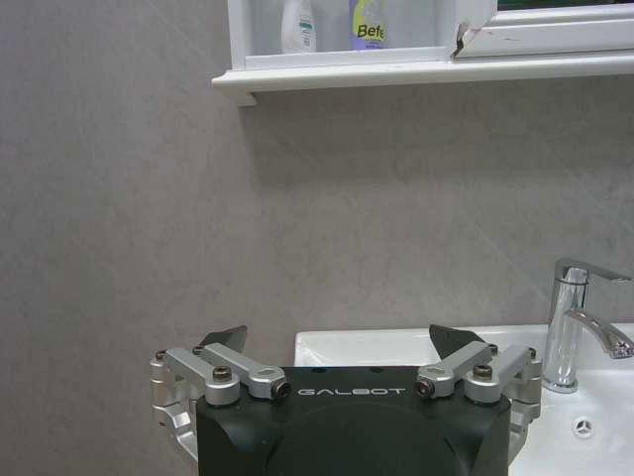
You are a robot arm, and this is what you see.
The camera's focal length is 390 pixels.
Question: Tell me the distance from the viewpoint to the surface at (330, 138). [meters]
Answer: Its depth is about 0.596 meters.

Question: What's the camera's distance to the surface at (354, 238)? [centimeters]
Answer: Roughly 62.1 centimeters.

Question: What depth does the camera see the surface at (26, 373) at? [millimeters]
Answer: About 686 millimeters.

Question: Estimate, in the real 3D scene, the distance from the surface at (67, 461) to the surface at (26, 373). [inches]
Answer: Somewhere around 7.3 inches.

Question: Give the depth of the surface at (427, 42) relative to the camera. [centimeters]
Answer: The camera is 57.0 centimeters from the surface at (427, 42).

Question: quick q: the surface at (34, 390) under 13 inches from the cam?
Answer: no

